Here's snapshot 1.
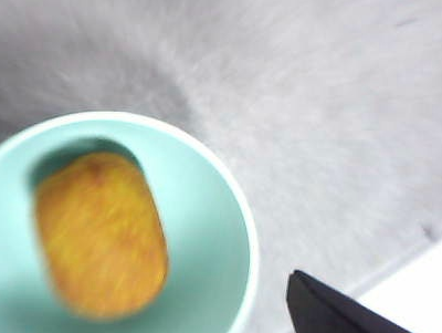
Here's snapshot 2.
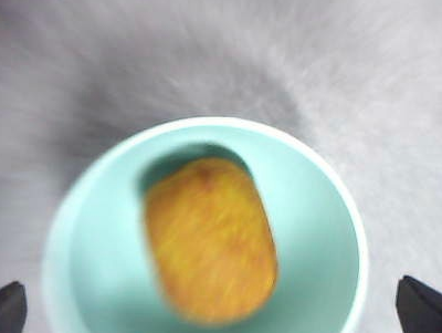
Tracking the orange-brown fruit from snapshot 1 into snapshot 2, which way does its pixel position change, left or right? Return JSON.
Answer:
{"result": "right"}
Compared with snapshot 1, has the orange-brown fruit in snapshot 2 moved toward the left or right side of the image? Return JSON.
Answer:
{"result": "right"}
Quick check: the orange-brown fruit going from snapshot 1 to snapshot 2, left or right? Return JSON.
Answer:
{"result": "right"}
